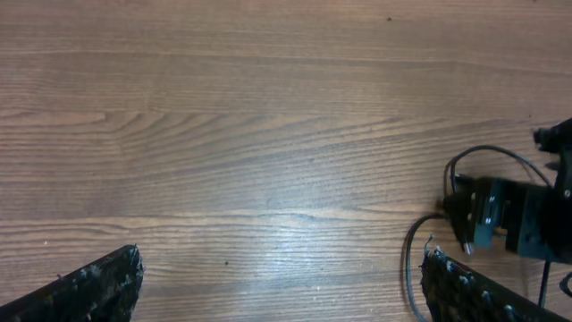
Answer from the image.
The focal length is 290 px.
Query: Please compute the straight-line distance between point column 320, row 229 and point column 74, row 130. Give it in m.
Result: I get 0.297 meters.
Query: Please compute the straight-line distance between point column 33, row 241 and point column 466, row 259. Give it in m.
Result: I get 0.462 meters.
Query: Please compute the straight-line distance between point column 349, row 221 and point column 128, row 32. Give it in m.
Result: I get 0.372 meters.
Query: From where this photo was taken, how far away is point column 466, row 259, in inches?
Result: 13.3 inches from the camera.
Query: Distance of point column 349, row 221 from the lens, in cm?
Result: About 33.3 centimeters.
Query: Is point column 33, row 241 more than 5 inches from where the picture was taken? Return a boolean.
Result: true
